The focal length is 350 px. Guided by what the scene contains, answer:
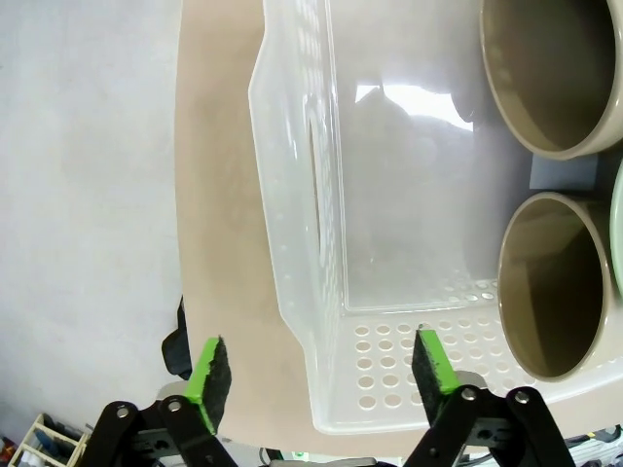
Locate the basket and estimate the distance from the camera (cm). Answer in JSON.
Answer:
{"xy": [292, 195], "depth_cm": 9.7}

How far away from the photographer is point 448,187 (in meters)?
0.166

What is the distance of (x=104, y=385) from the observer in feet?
5.535

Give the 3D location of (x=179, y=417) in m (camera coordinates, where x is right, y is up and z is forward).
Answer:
(-0.037, -0.051, 0.087)

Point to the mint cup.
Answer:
(617,224)

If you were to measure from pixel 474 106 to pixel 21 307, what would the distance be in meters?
2.198

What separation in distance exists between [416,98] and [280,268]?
0.104m

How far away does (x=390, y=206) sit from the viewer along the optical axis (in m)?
0.172

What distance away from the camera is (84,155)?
1094 millimetres

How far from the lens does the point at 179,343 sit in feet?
4.282

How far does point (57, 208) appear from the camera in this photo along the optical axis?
3.921 ft

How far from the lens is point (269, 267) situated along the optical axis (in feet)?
0.630

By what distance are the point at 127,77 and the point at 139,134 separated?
0.205 metres

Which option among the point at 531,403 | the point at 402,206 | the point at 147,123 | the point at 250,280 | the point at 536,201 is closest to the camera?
the point at 531,403

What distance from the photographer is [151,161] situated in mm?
1098

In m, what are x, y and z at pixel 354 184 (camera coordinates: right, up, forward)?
(0.021, 0.026, 0.169)

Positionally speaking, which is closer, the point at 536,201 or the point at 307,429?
the point at 536,201

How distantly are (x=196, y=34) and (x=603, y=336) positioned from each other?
0.211 m

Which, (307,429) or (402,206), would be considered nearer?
(402,206)
